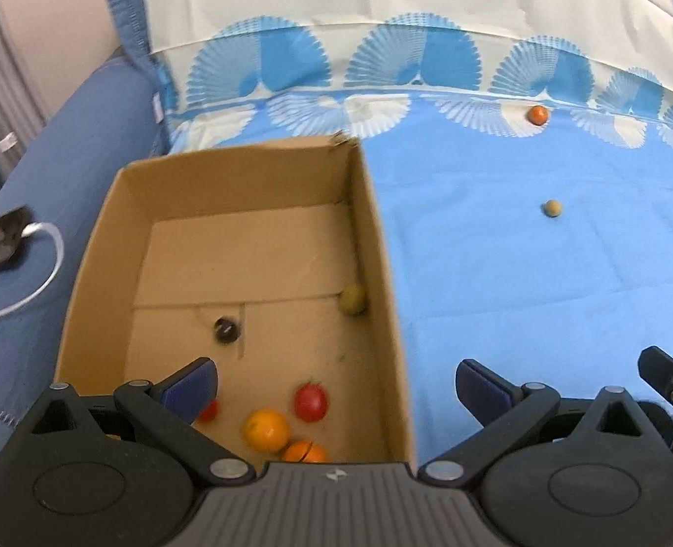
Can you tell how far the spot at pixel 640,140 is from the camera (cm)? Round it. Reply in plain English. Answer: That's 57cm.
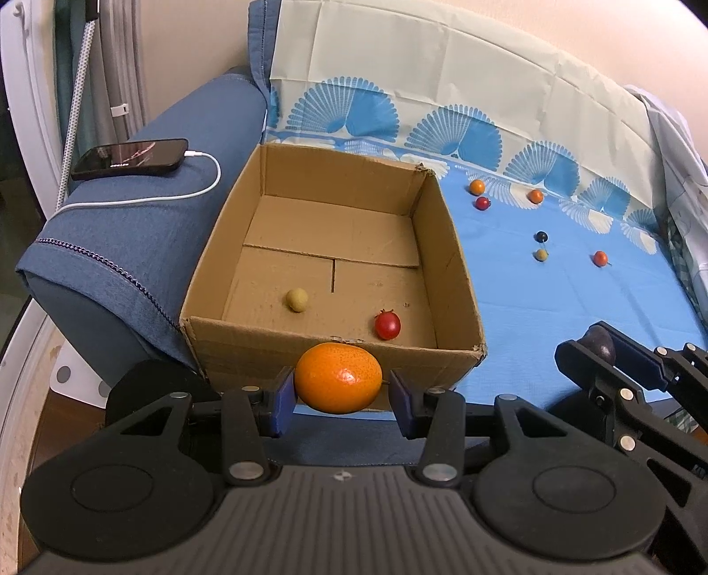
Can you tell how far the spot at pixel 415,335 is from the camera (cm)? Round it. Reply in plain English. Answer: That's 41cm.
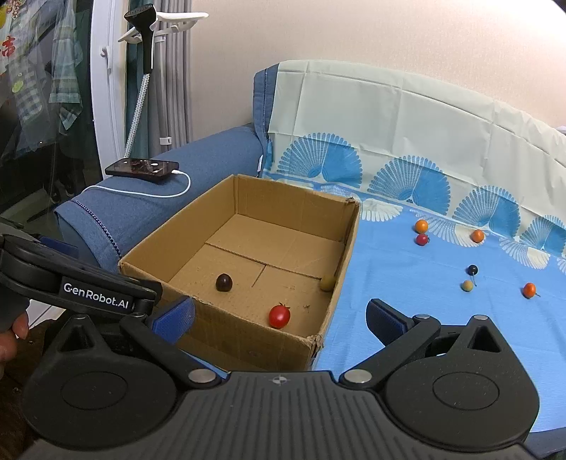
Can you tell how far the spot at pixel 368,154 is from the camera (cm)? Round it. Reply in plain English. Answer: That's 74cm.
